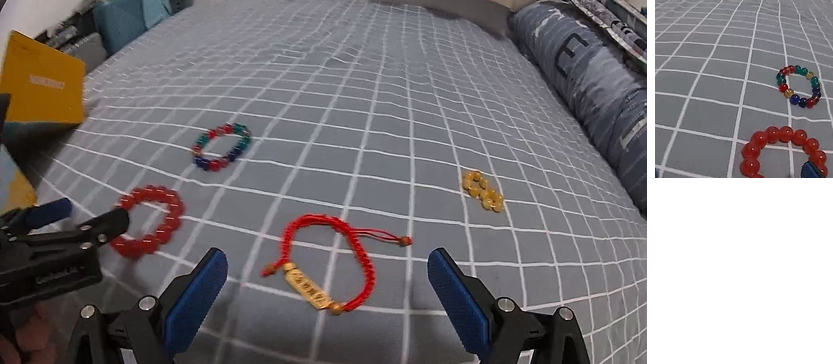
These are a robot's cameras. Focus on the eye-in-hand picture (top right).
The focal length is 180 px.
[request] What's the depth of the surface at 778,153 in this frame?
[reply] 0.140 metres
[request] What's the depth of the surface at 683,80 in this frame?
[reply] 0.186 metres
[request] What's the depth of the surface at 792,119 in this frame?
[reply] 0.169 metres
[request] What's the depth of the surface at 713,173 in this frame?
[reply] 0.118 metres
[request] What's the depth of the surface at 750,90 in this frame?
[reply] 0.188 metres
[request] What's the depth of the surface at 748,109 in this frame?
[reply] 0.168 metres
